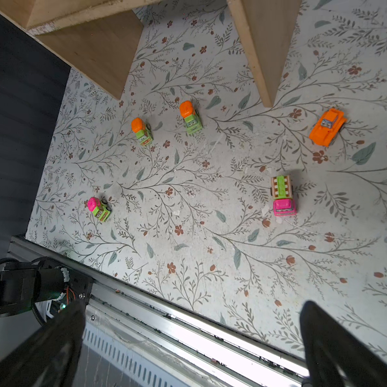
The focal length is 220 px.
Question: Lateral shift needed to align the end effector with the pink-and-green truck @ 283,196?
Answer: Looks like 12.5cm right.

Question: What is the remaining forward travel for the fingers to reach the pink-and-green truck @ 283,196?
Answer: Looks like 19.3cm.

